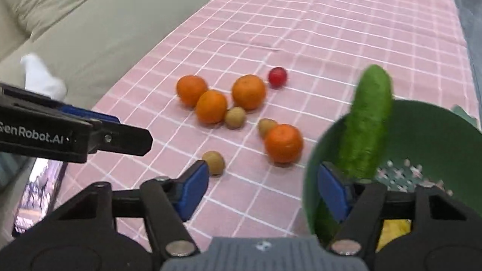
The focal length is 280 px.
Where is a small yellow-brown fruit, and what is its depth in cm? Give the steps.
Location: (216, 168)
Opposite edges: (208, 151), (221, 174)
Size in the image = √((221 - 208)² + (174 - 151)²) = 26 px
Real size ≈ 3.0 cm
Distance from the camera = focal length × real size / size in the image = 280 × 3.0 / 26 = 32.3 cm
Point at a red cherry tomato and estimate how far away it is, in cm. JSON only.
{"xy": [277, 76], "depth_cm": 39.6}
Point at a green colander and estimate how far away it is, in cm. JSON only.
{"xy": [438, 139], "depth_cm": 25.3}
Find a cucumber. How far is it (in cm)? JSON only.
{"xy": [363, 141], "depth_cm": 21.8}
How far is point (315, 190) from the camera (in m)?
0.22
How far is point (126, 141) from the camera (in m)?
0.16
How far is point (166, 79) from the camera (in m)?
0.45
